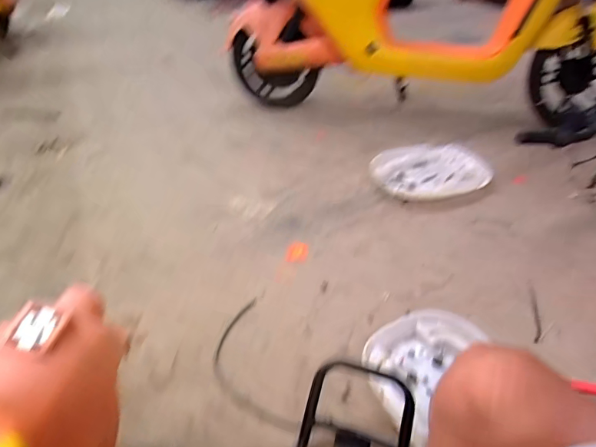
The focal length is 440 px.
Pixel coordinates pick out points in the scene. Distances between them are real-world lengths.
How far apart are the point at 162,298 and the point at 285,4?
1.159 metres

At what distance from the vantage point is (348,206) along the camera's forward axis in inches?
48.40

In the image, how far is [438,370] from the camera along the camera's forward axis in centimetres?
84.5

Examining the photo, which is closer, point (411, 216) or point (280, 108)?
point (411, 216)

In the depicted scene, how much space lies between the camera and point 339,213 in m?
1.205

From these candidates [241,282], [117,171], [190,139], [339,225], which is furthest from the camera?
[190,139]

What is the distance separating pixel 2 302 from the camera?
1.041 m

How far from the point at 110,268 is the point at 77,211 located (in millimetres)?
346

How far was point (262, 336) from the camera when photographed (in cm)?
93.3

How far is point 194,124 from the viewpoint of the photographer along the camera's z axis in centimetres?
172.0

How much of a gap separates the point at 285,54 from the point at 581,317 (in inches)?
53.39

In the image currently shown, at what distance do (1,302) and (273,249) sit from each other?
657 millimetres

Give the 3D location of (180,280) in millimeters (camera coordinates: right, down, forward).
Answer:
(-290, 141, 1081)

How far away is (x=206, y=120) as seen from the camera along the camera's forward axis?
171.7cm

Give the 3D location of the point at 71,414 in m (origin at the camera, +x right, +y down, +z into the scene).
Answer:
(-0.247, 0.208, 0.480)

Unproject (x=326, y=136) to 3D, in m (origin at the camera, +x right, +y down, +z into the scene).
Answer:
(0.110, -0.333, 1.675)

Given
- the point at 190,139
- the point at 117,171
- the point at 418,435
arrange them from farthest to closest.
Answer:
the point at 190,139
the point at 117,171
the point at 418,435

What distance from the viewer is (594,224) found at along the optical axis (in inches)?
47.35

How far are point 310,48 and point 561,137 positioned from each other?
0.931 meters

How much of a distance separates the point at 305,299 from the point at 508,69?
1240 mm

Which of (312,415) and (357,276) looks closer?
(312,415)

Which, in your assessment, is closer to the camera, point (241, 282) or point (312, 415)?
point (312, 415)

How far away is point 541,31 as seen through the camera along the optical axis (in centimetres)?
153.4
